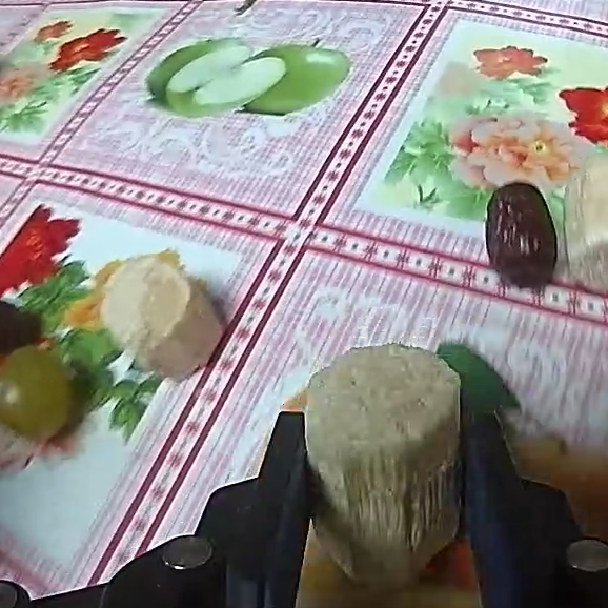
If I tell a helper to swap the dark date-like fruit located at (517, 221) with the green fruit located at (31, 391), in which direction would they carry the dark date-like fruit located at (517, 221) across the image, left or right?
Left

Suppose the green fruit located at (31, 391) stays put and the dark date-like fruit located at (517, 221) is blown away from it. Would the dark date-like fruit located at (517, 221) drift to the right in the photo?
Yes

